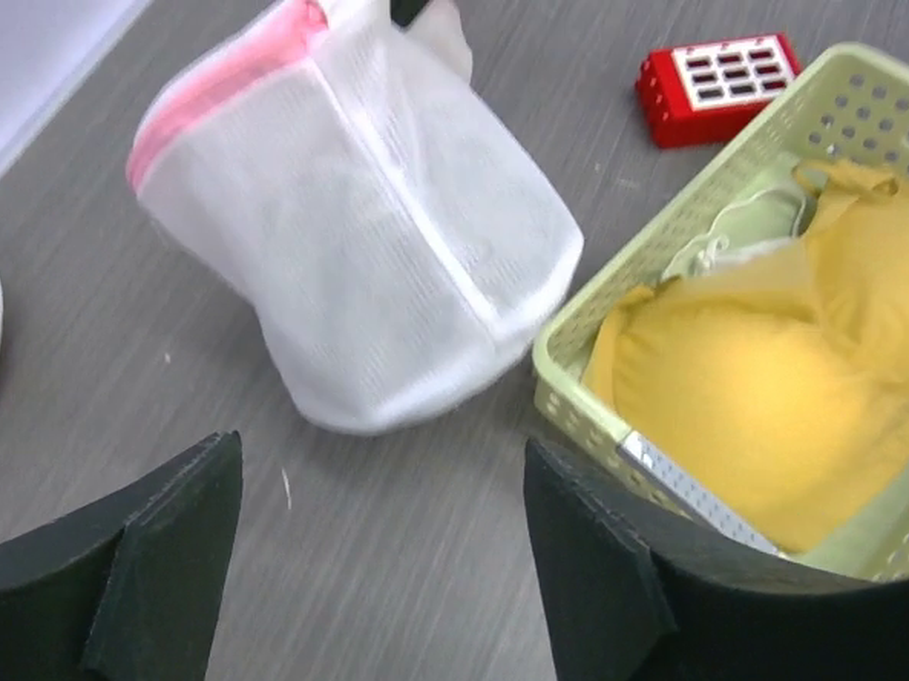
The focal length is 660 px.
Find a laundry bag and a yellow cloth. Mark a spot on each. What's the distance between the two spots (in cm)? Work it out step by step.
Laundry bag: at (331, 172), depth ≈ 23.3 cm
Yellow cloth: at (759, 361), depth ≈ 35.3 cm
Gap across the image ≈ 22.8 cm
Depth gap = 35.3 - 23.3 = 12.0 cm
Straight-line distance = √(gap across the image² + depth gap²) = √(22.8² + 12.0²) = 25.8 cm
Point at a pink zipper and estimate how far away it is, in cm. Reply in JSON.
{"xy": [276, 46], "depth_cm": 21.1}
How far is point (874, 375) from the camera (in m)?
0.358
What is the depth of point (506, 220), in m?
0.255
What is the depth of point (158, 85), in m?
0.537
